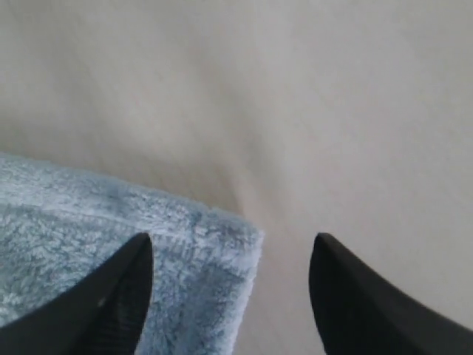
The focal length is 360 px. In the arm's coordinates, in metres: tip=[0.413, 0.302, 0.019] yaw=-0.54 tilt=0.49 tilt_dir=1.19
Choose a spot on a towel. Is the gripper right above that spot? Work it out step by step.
Towel: pixel (66, 218)
Where the gripper would land: (235, 255)
Error right in the image ≈ -0.056 m
Error up in the image ≈ 0.012 m
Image right, in the arm's axes = (cos(yaw), sin(yaw)) = (cos(-0.54), sin(-0.54)) = (0.858, -0.514)
Image up, in the arm's axes = (-sin(yaw), cos(yaw)) = (0.514, 0.858)
Move = error right × image right + error up × image up = -0.056 × (0.858, -0.514) + 0.012 × (0.514, 0.858) = (-0.042, 0.039) m
Goal = tip + move = (0.413, 0.302) + (-0.042, 0.039) = (0.371, 0.341) m
Length of the move = √((-0.042)² + 0.039²) = 0.057 m
Lined up (within 0.02 m)? 0.057 ≥ 0.02, so no
